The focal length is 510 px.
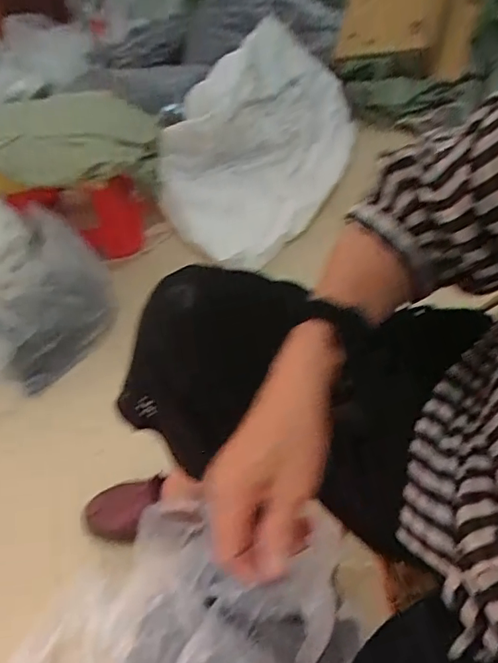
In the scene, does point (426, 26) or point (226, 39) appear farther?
point (426, 26)

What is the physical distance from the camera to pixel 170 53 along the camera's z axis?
169.7cm

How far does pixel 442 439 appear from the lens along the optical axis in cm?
40.1

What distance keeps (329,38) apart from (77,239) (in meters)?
1.094

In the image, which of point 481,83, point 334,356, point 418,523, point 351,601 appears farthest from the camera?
point 481,83

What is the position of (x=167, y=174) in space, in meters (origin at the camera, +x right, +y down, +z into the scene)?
(-0.202, -0.392, 1.278)

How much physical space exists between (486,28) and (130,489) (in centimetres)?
177.3

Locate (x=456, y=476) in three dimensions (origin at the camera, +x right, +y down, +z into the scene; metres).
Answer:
(0.151, 0.105, 0.372)

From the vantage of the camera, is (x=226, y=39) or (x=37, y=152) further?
(x=226, y=39)

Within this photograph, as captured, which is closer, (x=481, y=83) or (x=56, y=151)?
(x=56, y=151)

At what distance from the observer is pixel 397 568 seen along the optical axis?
19.13 inches

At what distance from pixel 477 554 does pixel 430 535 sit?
0.164ft

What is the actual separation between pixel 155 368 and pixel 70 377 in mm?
565

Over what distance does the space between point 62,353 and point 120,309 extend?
0.913 ft

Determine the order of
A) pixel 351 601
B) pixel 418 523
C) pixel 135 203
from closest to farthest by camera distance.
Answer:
1. pixel 418 523
2. pixel 351 601
3. pixel 135 203

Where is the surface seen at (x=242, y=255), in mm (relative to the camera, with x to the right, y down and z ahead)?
(-16, -178, 1191)

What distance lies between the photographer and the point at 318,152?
149.1 cm

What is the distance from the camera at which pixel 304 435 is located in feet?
1.067

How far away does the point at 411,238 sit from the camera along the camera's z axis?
37.9 centimetres

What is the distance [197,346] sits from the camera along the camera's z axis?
0.573m

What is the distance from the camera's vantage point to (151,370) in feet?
1.963

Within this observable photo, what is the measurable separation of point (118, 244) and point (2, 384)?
0.546 meters

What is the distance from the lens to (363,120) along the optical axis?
144.2 cm
